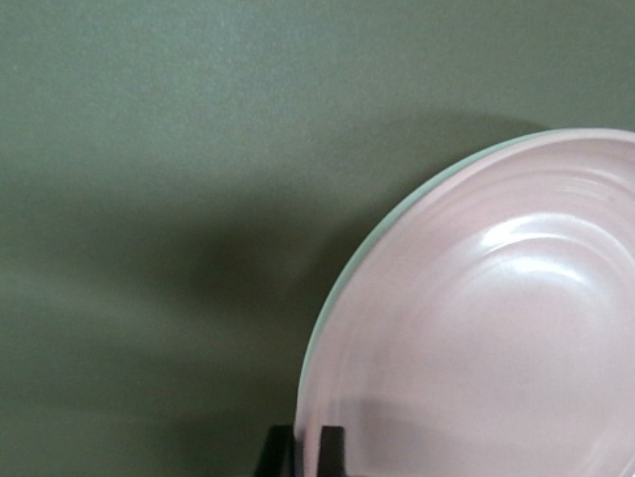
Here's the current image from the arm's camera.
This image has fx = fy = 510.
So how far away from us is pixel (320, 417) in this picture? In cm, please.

15.1 cm

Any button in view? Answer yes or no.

No

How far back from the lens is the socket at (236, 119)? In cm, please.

Not in this picture

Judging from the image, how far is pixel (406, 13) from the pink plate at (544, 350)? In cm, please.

12.1 cm

